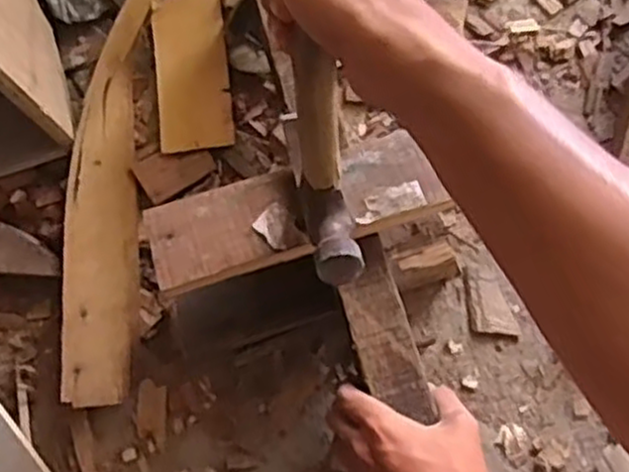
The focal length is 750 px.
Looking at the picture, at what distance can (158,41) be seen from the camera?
69.8 cm

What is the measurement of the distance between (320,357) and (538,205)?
0.394m

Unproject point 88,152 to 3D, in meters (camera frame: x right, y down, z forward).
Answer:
(-0.207, -0.077, 0.671)

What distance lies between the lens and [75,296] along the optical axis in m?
0.635

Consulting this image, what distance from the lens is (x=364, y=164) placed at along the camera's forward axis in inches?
21.76

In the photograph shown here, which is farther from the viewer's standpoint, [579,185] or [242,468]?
[242,468]

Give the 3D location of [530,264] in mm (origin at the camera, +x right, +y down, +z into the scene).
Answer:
(83, 10, 296)

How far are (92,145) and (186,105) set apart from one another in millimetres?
94

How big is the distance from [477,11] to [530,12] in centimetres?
5.0

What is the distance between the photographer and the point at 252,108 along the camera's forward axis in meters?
0.694

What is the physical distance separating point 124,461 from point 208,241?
22.8 cm

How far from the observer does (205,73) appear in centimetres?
69.4

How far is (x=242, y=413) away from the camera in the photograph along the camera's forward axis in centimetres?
64.5

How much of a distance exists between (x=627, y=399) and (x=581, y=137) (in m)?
0.098

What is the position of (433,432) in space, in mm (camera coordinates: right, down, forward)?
(79, 132, 519)

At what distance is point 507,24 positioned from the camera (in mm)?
712

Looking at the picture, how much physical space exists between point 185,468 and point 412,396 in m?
0.215

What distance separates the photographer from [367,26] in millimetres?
325

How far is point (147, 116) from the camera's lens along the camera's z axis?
27.78 inches

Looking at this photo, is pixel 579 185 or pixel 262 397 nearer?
pixel 579 185
